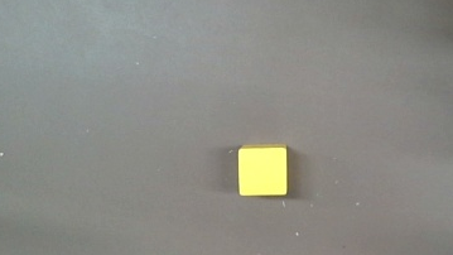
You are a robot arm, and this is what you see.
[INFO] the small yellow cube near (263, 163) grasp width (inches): 2
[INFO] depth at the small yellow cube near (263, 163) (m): 0.51
